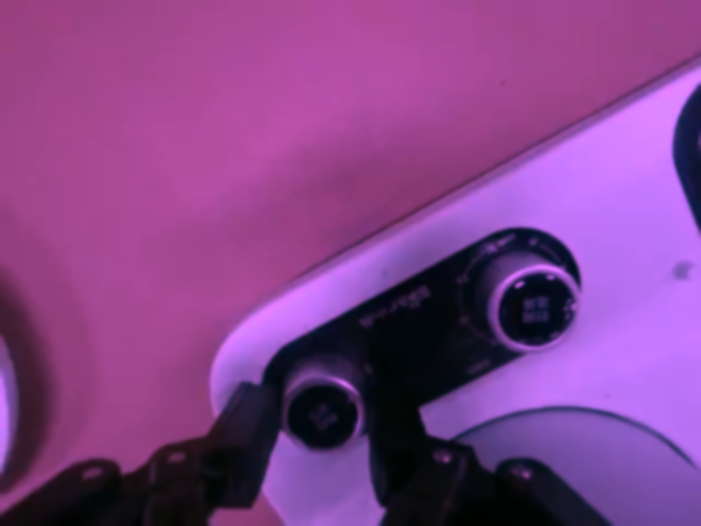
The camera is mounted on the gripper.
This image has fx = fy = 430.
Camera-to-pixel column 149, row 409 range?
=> approx. 23.3 cm
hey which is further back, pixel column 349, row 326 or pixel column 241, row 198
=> pixel column 241, row 198
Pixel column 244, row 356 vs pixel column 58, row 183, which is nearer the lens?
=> pixel column 244, row 356
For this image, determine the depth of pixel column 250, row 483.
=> approx. 10.7 cm
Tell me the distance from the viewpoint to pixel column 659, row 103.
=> approx. 14.7 cm
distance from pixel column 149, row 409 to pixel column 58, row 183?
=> approx. 12.7 cm
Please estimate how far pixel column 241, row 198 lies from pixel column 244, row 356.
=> approx. 8.1 cm
